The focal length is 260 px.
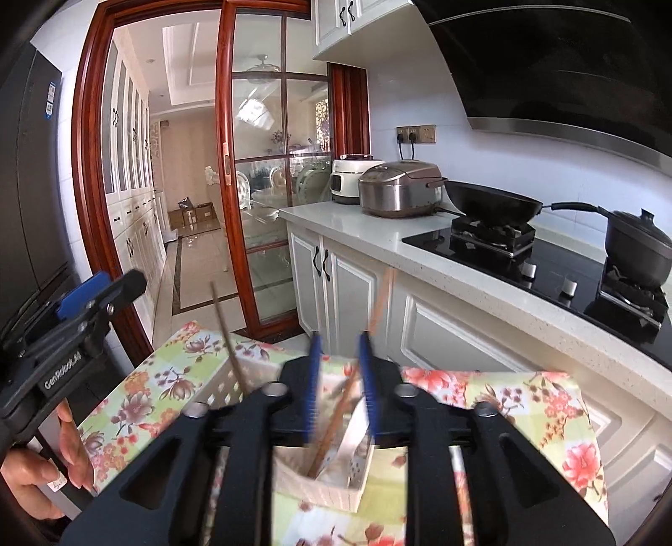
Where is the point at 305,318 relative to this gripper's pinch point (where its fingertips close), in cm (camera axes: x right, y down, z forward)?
(-17.8, 18.5, 127.8)

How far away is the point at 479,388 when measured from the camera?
0.332 m

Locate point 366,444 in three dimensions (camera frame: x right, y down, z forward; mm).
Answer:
(23, 139, 182)

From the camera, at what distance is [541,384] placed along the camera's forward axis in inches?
12.08

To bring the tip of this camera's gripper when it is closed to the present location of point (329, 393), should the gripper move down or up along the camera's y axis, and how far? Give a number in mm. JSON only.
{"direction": "down", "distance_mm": 62}

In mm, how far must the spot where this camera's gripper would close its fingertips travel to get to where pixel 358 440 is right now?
115

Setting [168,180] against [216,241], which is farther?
[168,180]

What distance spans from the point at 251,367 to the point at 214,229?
481.1 cm

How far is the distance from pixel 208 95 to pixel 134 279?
193.88 inches

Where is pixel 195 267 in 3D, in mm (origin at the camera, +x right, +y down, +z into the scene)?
(-1709, -121, 2797)

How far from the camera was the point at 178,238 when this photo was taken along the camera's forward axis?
4.113 m

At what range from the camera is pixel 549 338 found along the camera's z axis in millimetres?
314

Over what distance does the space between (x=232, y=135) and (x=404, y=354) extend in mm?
1229

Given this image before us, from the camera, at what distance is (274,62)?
1041 mm

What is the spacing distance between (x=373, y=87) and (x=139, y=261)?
2.077 meters

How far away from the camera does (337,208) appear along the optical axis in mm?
1167

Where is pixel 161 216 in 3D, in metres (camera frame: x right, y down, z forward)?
(-3.029, -1.048, 3.637)

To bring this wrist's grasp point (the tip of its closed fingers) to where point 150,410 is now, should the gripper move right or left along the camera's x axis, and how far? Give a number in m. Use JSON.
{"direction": "left", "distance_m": 0.305}

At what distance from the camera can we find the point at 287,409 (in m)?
0.069

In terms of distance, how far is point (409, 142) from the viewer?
1146 millimetres

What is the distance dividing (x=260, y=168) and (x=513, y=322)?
4.365ft

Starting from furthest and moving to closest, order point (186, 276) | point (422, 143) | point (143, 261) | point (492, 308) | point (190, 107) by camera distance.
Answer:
point (190, 107) → point (186, 276) → point (143, 261) → point (422, 143) → point (492, 308)

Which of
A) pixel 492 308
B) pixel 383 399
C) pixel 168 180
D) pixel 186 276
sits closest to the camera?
pixel 383 399

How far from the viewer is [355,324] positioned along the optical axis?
3.068 feet

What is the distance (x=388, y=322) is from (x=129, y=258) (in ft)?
5.611

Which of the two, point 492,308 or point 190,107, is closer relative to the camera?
point 492,308

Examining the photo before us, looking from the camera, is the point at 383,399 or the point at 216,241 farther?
the point at 216,241
